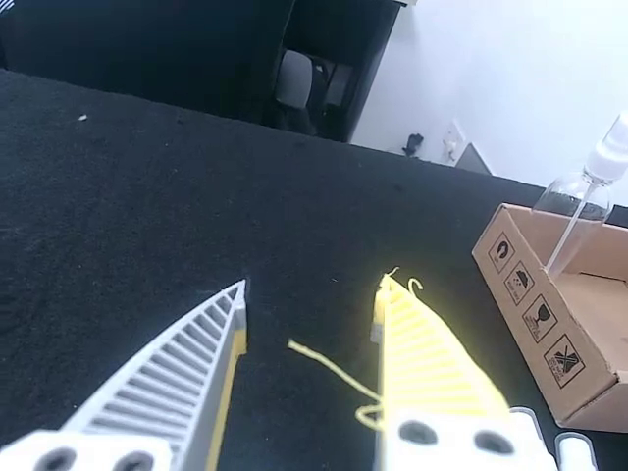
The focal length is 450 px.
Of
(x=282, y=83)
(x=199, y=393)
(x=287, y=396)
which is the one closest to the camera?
(x=199, y=393)

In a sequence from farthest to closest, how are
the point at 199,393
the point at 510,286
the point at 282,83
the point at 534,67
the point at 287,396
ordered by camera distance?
1. the point at 534,67
2. the point at 282,83
3. the point at 510,286
4. the point at 287,396
5. the point at 199,393

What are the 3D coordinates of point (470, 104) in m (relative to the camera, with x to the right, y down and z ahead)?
(0.535, -0.396, 1.423)

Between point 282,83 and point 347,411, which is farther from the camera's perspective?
point 282,83

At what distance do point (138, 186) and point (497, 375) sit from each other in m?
0.274

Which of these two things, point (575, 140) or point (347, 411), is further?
point (575, 140)

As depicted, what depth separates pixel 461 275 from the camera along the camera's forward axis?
1.109ft

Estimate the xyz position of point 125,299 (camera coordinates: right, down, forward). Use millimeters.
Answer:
(-100, 40, 252)

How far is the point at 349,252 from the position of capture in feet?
1.079

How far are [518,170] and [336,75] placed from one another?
0.741 metres

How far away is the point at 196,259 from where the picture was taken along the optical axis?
0.288 meters

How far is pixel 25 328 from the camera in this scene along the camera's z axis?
22.5 cm

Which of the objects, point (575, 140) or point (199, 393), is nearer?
point (199, 393)

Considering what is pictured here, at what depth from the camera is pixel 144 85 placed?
26.77 inches

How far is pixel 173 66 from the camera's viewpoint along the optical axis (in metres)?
0.665

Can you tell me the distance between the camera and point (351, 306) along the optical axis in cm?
28.7

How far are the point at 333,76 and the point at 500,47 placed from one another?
56.8cm

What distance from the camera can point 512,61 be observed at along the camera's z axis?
48.79 inches

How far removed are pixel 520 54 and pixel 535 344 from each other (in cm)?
117.0

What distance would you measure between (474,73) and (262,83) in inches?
38.53

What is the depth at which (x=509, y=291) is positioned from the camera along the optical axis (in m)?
0.304

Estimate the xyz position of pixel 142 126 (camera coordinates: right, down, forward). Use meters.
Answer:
(-0.141, -0.091, 0.396)

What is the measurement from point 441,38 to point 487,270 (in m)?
1.398
